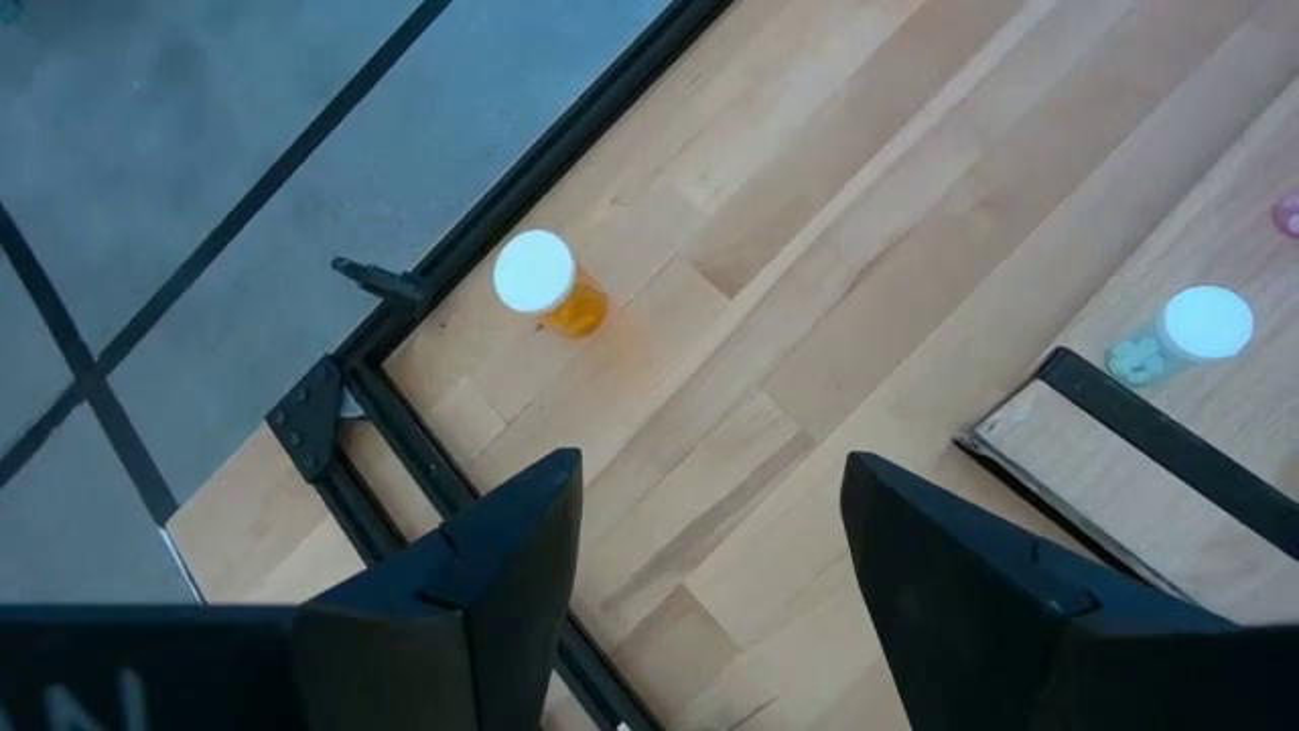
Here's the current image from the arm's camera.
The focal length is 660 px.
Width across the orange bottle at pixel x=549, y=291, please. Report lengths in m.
0.038 m

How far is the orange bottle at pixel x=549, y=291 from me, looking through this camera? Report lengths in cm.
34.5 cm

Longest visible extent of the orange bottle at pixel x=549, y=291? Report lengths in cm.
7.4 cm

